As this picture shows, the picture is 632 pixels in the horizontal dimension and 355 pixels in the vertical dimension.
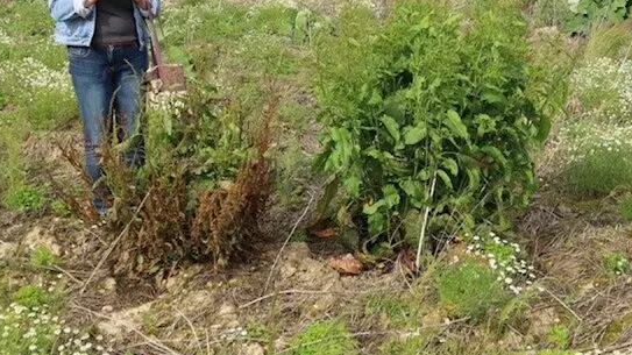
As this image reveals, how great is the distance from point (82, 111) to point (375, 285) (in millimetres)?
2000

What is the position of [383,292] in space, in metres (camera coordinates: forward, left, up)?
(4.14, -0.34, -0.58)

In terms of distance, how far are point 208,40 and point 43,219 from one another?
4.71m

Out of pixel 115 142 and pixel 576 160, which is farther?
pixel 576 160

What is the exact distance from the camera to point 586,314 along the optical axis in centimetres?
399

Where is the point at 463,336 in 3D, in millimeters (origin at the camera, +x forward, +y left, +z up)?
(3702, -670, -716)

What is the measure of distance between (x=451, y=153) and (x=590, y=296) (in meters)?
1.02

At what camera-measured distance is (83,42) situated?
4.59 m

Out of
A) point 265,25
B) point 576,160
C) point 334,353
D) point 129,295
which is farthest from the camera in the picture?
point 265,25

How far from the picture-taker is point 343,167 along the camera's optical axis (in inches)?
162

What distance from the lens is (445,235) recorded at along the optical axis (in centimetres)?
430

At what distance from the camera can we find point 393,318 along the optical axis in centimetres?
393

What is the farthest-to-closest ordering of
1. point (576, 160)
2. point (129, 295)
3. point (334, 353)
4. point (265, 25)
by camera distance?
point (265, 25)
point (576, 160)
point (129, 295)
point (334, 353)

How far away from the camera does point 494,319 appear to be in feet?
12.7

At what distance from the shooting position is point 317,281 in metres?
4.36

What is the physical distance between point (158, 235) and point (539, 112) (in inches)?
82.3

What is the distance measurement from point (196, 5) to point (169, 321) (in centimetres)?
778

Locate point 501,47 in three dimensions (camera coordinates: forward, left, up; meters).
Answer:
(4.07, -0.94, 0.66)

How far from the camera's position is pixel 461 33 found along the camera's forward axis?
4334 mm

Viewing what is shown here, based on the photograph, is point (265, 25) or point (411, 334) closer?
point (411, 334)

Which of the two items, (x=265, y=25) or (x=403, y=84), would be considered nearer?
(x=403, y=84)

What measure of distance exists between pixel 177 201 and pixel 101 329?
717 millimetres

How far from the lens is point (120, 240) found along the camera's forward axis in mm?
4475
